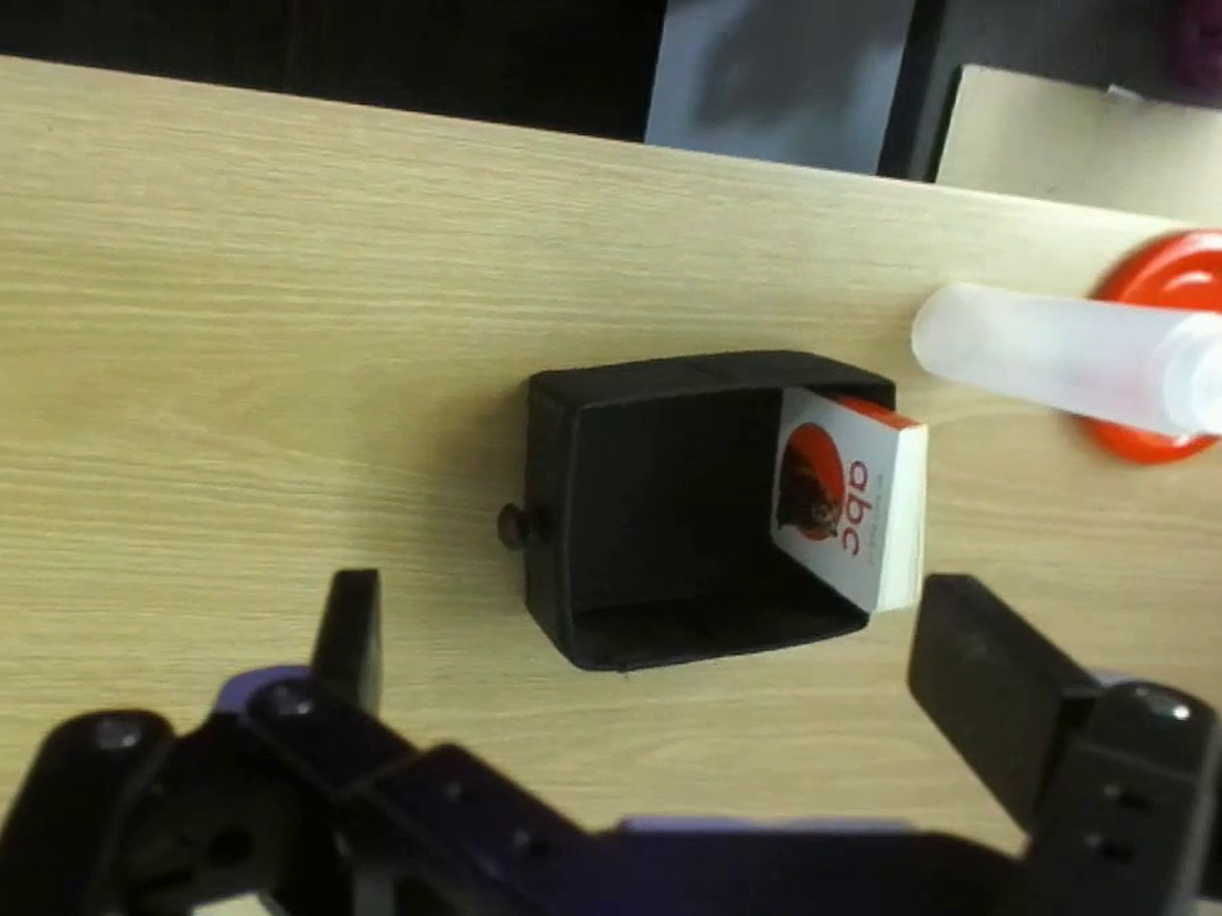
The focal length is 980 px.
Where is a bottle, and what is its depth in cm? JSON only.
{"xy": [1159, 370], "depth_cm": 40.5}
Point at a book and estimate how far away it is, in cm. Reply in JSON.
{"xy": [855, 451], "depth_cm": 46.7}
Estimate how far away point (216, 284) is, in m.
0.458
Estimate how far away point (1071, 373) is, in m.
0.445
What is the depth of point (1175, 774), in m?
0.095
